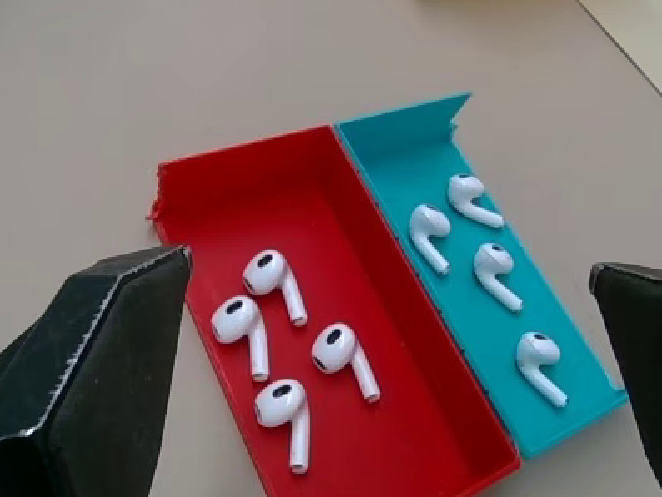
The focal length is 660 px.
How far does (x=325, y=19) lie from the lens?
0.337m

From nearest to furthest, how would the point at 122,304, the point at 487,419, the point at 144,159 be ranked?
the point at 122,304 → the point at 487,419 → the point at 144,159

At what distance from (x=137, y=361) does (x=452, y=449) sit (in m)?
0.174

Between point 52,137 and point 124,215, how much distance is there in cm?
4.6

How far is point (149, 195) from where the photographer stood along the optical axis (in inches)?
10.23

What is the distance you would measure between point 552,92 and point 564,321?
5.50 inches

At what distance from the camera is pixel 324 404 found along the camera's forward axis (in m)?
0.229

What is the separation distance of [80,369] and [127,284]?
1.6 cm

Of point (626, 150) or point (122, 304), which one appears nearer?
point (122, 304)

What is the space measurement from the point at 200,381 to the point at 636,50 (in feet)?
1.053

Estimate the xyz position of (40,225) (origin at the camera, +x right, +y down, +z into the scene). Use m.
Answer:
(-0.106, -0.008, 0.244)

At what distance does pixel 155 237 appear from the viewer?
25.2cm

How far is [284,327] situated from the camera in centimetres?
24.0

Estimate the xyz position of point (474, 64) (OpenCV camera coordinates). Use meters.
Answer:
(0.076, -0.098, 0.345)

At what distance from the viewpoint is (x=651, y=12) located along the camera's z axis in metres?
0.410

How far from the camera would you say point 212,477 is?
212mm

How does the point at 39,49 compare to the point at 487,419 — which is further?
the point at 39,49

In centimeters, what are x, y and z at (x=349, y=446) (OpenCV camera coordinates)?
(0.6, 6.6, 22.3)

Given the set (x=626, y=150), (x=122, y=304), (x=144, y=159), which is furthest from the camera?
(x=626, y=150)

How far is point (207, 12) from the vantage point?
321mm

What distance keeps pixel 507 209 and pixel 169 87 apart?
0.161 metres

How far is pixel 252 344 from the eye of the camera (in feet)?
0.755

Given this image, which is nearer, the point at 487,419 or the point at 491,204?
the point at 487,419
